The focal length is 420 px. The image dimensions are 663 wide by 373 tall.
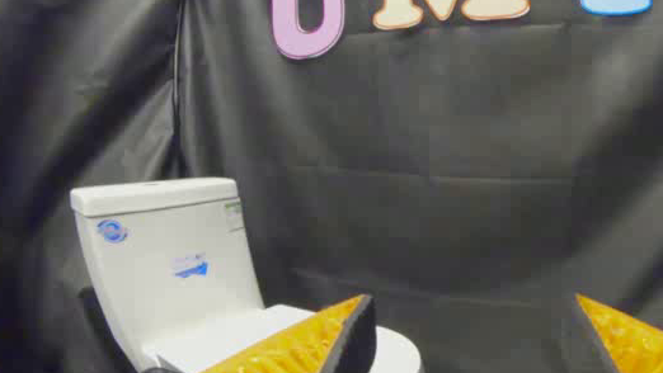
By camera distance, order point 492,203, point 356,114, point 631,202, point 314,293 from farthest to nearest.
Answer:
point 314,293 → point 356,114 → point 492,203 → point 631,202

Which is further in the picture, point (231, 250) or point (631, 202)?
point (231, 250)

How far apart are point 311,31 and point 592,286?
93.4 cm

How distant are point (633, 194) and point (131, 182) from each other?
45.39 inches

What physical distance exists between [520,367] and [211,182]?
2.741 feet

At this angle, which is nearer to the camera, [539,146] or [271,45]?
[539,146]

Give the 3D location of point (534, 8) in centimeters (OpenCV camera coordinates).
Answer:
(36.9, -39.7, 65.9)

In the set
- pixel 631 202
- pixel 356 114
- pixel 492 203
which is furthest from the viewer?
pixel 356 114

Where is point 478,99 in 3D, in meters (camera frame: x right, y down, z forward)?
(0.283, -0.196, 0.760)

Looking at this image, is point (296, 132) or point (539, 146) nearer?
point (539, 146)

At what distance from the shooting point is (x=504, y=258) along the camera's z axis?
2.620ft

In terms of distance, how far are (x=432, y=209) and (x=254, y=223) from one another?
1.871 ft

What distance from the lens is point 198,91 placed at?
1.158m

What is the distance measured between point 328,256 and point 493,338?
46.7 cm

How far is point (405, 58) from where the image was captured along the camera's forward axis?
32.77 inches

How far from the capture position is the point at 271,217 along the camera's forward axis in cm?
117.1

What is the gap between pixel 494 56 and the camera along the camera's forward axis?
0.724 metres

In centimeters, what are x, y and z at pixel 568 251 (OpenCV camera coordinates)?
(45.9, 16.4, 72.5)

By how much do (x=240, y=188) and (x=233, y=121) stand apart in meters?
0.216

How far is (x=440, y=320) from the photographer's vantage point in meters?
0.913

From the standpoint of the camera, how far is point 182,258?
804mm

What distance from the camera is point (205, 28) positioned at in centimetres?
116.7

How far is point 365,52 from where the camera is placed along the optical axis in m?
0.889
